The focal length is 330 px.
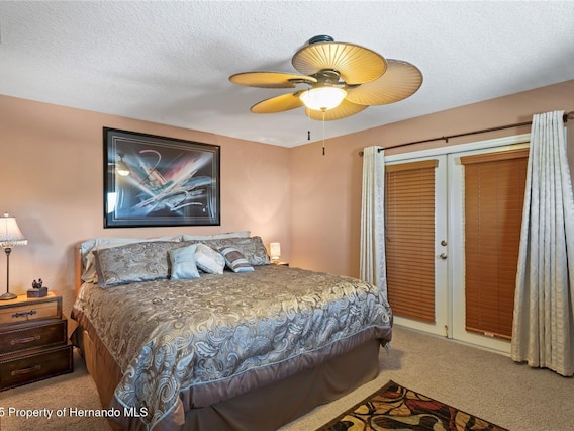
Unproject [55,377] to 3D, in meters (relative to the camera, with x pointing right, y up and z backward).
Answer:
(-1.89, -1.32, -2.72)

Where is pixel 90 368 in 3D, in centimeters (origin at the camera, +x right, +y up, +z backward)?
(-158, -123, -268)

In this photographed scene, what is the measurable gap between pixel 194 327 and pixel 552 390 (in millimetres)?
2690

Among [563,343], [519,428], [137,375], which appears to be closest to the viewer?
[137,375]

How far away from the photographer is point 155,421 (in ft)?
4.95

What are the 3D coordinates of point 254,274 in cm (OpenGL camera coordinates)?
(-32, -57, -320)

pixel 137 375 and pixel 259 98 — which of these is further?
pixel 259 98

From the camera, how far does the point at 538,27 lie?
6.60ft

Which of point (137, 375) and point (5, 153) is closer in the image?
point (137, 375)

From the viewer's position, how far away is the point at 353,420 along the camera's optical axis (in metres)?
2.13

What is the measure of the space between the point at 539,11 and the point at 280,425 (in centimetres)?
289

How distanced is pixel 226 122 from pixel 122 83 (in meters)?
1.33

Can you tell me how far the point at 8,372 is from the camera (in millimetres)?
2532

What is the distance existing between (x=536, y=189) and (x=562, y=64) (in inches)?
38.4

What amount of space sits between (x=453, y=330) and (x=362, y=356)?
1.50m

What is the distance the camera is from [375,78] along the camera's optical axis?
1.90m

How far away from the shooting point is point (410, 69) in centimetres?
186

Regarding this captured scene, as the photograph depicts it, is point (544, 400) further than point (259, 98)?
No

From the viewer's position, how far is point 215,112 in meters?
3.58

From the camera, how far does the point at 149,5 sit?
1.81 metres

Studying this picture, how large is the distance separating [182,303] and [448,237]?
9.12ft

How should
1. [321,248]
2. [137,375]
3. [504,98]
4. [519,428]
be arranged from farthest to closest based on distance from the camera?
[321,248] → [504,98] → [519,428] → [137,375]

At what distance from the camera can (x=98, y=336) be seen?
2.36m
